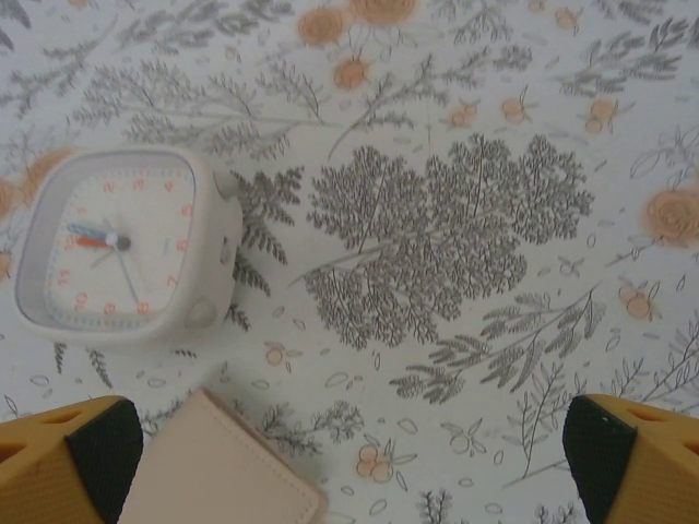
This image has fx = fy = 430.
Prompt: Suppose the frame gets spun around a half turn. Would the clock near column 119, row 245 then be to the right or left of the wallet near column 224, row 468?
[1] right [2] left
Response: 1

Prompt: Which horizontal direction in the camera image points from the wallet near column 224, row 468 toward the clock near column 119, row 245: left or right?
[1] left [2] right
Response: 1

